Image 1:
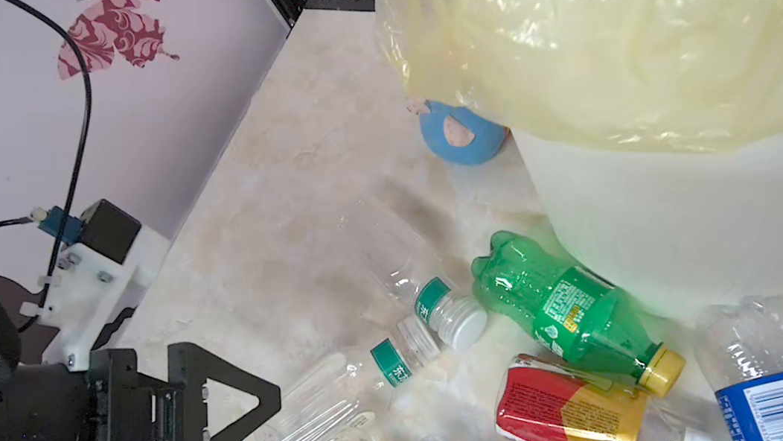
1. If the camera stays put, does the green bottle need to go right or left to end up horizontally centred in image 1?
Left
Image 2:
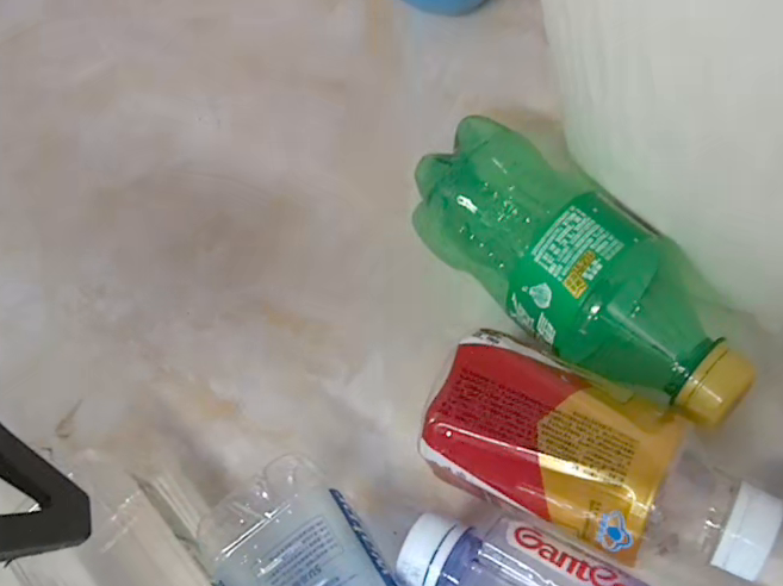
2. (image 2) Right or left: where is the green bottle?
Right
